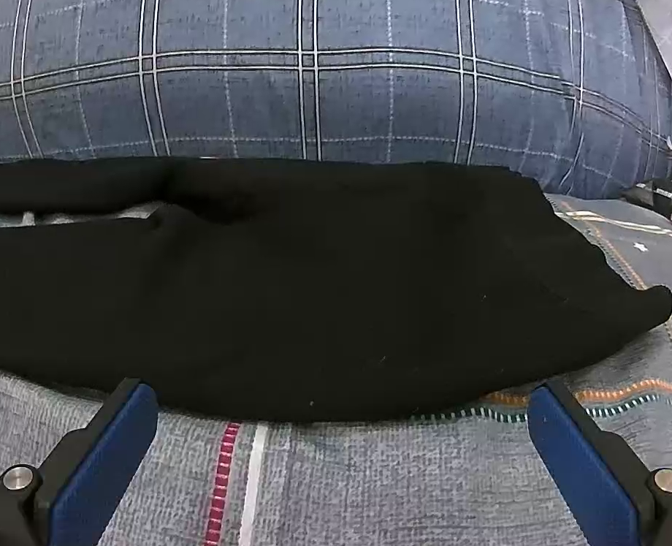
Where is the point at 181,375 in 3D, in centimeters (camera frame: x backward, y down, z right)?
(-16.8, 4.1, -6.1)

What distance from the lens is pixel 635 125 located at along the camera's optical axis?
429 mm

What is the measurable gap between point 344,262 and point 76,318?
0.442 feet

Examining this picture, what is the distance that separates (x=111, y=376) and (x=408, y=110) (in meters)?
0.353

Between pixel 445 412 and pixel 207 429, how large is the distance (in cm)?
9.3

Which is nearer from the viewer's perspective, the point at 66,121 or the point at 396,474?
the point at 396,474

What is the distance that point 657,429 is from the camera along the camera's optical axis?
0.163 metres

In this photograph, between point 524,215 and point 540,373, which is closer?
point 540,373

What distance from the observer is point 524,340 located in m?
0.188

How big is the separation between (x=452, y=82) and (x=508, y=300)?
27.4 centimetres

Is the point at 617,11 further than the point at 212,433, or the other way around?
the point at 617,11

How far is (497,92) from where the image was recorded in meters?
0.405

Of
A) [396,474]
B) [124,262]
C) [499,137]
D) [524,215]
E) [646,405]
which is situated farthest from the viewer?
[499,137]

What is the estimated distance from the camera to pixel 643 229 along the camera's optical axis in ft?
1.136

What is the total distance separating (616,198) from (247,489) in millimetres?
524

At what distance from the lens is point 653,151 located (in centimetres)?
44.1

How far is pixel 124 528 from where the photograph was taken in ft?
0.393

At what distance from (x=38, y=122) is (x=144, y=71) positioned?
0.136 m

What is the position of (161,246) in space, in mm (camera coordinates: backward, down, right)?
(-230, -13, -94)

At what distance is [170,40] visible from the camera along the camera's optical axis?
0.367 metres

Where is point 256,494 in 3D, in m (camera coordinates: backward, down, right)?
(-0.138, 0.075, -0.027)

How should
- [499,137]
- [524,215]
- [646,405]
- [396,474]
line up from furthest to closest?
1. [499,137]
2. [524,215]
3. [646,405]
4. [396,474]

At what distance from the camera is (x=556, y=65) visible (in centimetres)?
40.3
